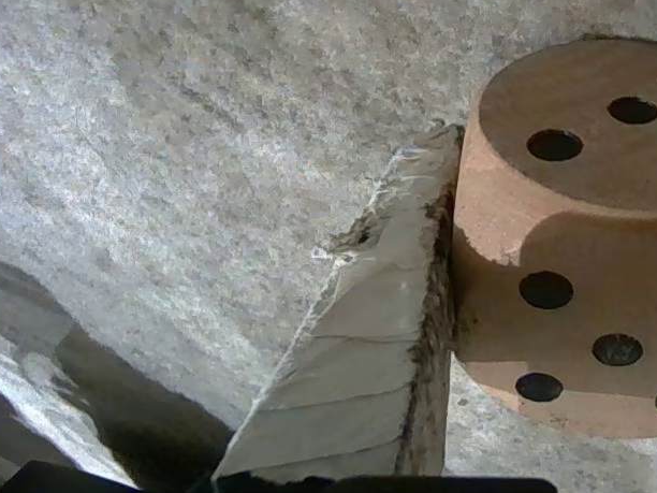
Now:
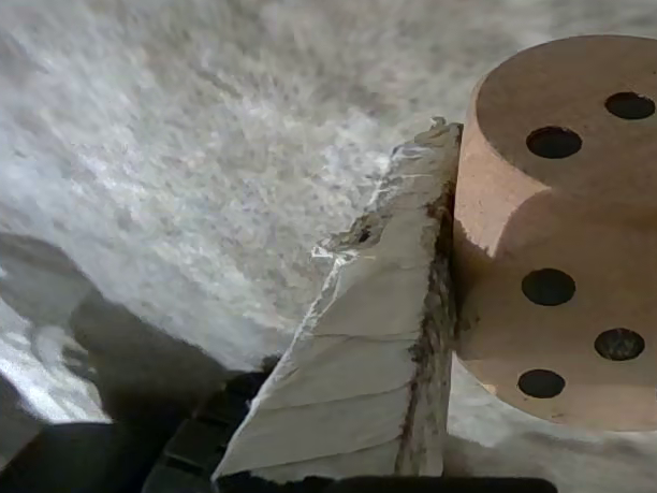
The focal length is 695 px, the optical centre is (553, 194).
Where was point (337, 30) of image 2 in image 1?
[391, 44]
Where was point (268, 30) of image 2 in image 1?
[283, 36]
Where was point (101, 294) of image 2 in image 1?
[85, 333]
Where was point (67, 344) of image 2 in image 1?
[55, 373]
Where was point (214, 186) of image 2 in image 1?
[210, 237]
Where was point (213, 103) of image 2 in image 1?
[204, 134]
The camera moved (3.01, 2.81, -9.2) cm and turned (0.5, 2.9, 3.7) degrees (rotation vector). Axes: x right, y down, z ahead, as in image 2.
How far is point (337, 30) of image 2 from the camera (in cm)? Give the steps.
In image 1: (391, 44)
Lens distortion: small
Corrected for the turn = (391, 44) rotated by (-0.5, -2.9, -3.7) degrees = (344, 60)
Shift in y = 60 - 30 = 30 px
Pixels from centre = 60 - 194 = -134 px
Depth = (focal length × move down - pixels from centre × move ahead) / shift = (695 × 2.81 - (-134) × (-9.2)) / 30 = (1952.95 - 1232.8) / 30 = 720.15 / 30 = 24.0 cm
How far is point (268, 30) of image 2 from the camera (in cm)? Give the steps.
In image 1: (283, 36)
Lens distortion: small
Corrected for the turn = (283, 36) rotated by (-0.5, -2.9, -3.7) degrees = (233, 58)
Shift in x = 233 - 268 = -35 px
Pixels from centre = 233 - 553 = -320 px
Depth = (focal length × move right - pixels from centre × move ahead) / shift = (695 × 3.01 - (-320) × (-9.2)) / (-35) = (2091.95 - 2944) / (-35) = -852.05 / (-35) = 24.3 cm
